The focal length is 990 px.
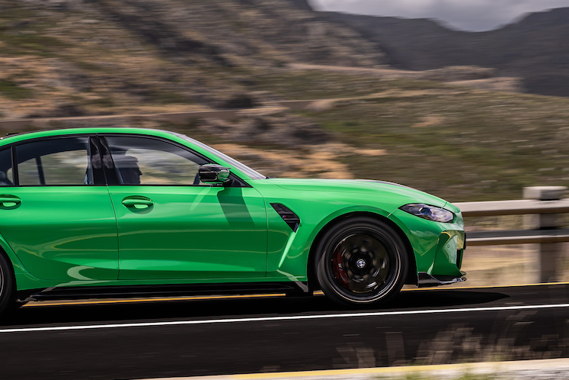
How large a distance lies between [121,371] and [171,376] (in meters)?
0.36

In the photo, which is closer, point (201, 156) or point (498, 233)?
point (201, 156)

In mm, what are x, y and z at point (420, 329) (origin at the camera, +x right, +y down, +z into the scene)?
(929, 955, 7036)

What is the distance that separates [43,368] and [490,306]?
12.4ft

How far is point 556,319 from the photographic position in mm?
7380

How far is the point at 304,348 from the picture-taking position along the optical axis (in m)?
6.47

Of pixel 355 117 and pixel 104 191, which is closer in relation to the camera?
pixel 104 191

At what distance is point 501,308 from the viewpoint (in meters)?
7.99

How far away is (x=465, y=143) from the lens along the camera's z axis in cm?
5940

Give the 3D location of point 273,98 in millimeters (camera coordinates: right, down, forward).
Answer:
(-894, -7134, 76663)

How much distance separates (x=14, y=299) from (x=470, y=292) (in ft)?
13.1

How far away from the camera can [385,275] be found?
307 inches

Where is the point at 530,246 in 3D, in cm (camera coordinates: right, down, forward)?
(239, 54, 997)

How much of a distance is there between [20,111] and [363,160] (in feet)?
62.3

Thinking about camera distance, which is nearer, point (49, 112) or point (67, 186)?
point (67, 186)

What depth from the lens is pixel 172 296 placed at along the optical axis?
296 inches

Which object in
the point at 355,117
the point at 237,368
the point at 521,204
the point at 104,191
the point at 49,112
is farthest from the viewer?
the point at 355,117

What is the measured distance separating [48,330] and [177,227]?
122 cm

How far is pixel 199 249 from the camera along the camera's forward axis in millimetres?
7475

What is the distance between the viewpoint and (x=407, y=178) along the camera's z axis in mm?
47232

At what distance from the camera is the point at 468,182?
47950 millimetres

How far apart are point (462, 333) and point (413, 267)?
101 cm

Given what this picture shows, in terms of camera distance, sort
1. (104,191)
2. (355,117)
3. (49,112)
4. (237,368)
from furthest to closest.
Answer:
1. (355,117)
2. (49,112)
3. (104,191)
4. (237,368)
